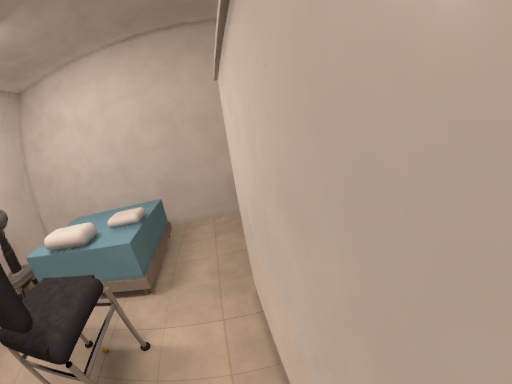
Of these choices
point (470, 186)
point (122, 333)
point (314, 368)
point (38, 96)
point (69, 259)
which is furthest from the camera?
point (38, 96)

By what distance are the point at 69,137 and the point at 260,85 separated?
3269mm

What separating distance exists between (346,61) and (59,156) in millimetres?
3574

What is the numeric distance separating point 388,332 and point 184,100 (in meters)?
2.785

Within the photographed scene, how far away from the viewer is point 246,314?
1.178 metres

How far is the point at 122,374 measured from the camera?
0.704 meters

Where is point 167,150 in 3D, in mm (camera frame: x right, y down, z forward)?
(-1117, -524, 2510)

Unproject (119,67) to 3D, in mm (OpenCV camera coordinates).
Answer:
(-1794, -1636, 2075)

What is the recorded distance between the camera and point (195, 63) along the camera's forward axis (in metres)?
2.298

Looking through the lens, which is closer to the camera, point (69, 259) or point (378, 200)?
point (378, 200)

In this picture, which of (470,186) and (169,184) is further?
(169,184)

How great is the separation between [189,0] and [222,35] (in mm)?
2076

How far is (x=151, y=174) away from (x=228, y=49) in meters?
2.431

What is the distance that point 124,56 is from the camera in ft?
6.720

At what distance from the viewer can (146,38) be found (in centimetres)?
204.9

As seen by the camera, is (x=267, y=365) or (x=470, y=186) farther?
(x=267, y=365)

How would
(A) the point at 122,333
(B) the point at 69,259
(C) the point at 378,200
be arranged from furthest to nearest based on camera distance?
(B) the point at 69,259
(A) the point at 122,333
(C) the point at 378,200

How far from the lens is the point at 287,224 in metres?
0.290

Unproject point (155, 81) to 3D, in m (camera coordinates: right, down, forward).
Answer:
(-1.270, -1.397, 2.250)

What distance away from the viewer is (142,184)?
8.335ft

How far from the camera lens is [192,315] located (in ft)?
3.939

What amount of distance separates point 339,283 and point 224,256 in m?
1.831

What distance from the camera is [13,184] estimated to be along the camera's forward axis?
166.6 cm
